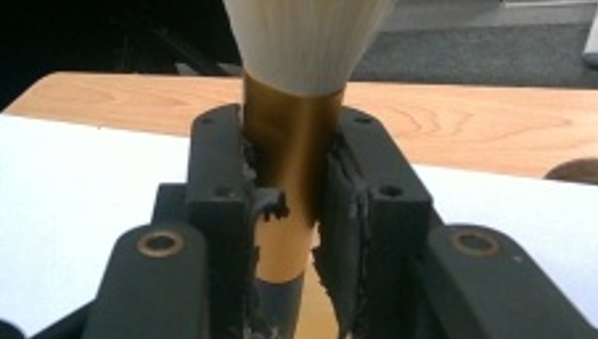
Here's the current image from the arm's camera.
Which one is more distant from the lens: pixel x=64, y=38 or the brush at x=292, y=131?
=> pixel x=64, y=38
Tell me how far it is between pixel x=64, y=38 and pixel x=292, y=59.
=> 145.0 cm
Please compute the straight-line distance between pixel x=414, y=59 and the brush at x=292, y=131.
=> 149.3 cm
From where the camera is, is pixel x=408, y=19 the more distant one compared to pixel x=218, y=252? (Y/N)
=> Y
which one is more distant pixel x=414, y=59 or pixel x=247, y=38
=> pixel x=414, y=59
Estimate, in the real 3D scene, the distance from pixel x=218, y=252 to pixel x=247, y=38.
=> 3.3 cm
